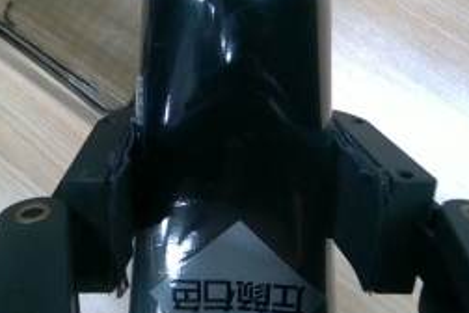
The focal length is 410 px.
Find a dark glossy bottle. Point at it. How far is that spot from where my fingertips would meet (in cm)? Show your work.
Where the fingertips would meet: at (226, 140), depth ≈ 11.2 cm
Dark glossy bottle: at (231, 204), depth ≈ 7.9 cm
Forward = object depth − fingertip depth = 7.9 − 11.2 = -3.3 cm
Right of the fingertips ≈ -0.2 cm
Down from the fingertips ≈ 1.0 cm
Distance = √(forward² + right² + down²) = √((-3.3)² + (-0.2)² + 1.0²) = 3.5 cm
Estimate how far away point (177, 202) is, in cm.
8.1
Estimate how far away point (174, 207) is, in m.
0.081
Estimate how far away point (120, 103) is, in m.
0.241
